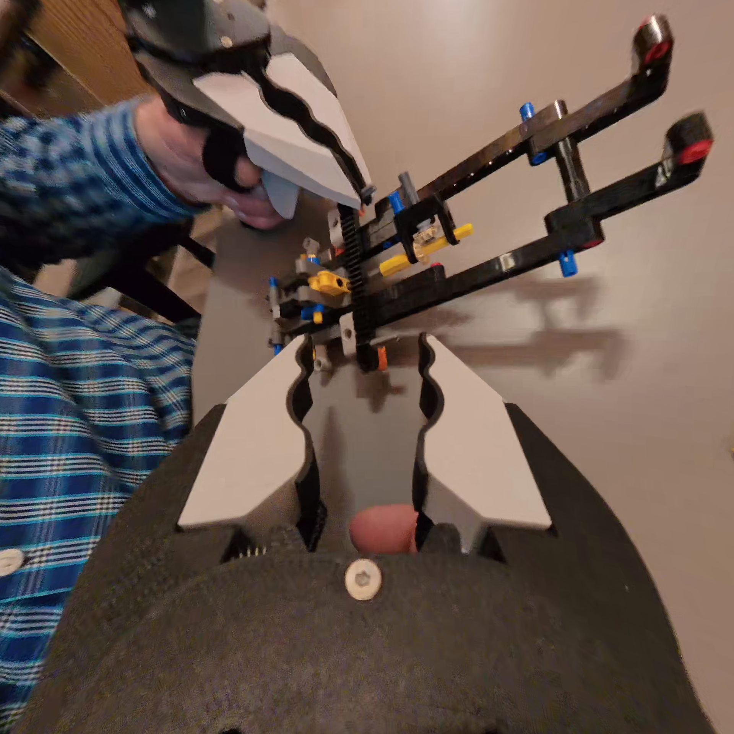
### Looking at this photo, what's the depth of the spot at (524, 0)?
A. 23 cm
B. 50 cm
A

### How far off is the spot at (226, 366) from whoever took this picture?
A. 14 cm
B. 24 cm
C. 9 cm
B

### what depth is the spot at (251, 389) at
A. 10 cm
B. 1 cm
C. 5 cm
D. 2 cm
A

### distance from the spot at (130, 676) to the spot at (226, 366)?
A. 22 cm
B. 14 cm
A

